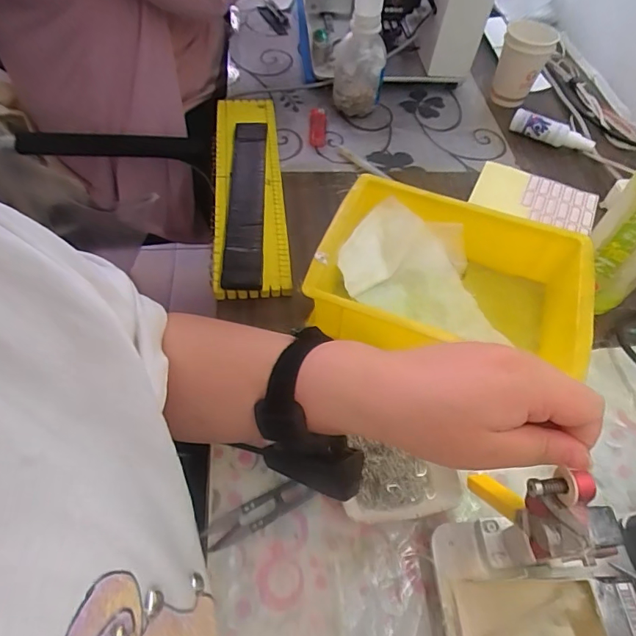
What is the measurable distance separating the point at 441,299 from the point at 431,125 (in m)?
0.336

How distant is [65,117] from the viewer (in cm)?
76.1

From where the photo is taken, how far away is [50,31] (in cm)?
61.9

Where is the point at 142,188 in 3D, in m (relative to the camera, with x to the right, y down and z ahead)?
(-0.294, -0.218, 0.772)

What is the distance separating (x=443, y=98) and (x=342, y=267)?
418mm

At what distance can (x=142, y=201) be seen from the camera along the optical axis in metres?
0.791

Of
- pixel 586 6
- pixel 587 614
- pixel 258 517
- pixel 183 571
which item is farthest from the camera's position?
pixel 586 6

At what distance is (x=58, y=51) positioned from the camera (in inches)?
25.37

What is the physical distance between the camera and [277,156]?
596 mm

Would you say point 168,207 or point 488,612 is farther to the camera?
point 168,207

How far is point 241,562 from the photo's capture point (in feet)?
1.117

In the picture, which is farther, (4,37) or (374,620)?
(4,37)

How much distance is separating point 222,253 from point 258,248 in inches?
1.59

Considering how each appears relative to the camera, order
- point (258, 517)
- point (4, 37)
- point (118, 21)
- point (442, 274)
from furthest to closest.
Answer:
point (4, 37) → point (118, 21) → point (442, 274) → point (258, 517)

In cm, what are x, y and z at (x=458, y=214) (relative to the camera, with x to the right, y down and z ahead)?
(14.6, -10.7, 47.7)

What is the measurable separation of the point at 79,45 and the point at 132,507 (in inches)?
25.83

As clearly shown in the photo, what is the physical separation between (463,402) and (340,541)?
0.610 ft

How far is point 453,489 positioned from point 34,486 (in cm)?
28.3

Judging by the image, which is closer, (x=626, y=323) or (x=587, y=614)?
(x=587, y=614)

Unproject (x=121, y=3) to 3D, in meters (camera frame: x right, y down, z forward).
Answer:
(-0.253, -0.405, 0.591)

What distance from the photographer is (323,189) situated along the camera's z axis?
1.927 ft

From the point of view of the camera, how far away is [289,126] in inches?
25.60

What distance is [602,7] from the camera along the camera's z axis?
2.707ft
